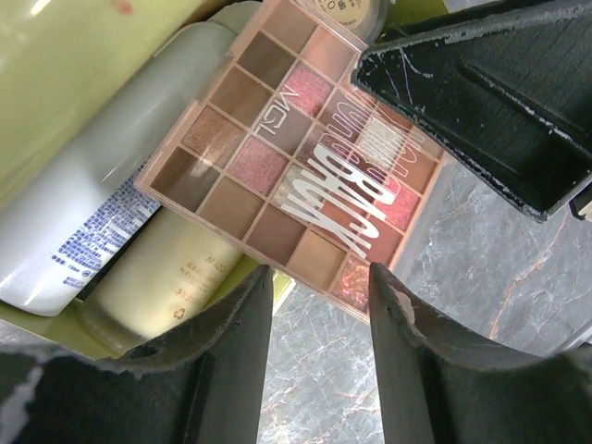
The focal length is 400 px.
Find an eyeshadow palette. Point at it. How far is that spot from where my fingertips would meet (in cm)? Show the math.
Where the fingertips would meet: pixel (319, 273), depth: about 14.9 cm
Eyeshadow palette: pixel (289, 164), depth: about 16.3 cm
Ahead = object depth - fingertip depth = 16.3 - 14.9 = 1.4 cm
Right of the fingertips: about -1.2 cm
Down from the fingertips: about -4.3 cm
Total distance = sqrt(ahead^2 + right^2 + down^2) = sqrt(1.4^2 + (-1.2)^2 + (-4.3)^2) = 4.7 cm
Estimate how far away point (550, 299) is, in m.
0.427
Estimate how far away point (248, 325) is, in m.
0.095
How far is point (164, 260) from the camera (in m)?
0.164
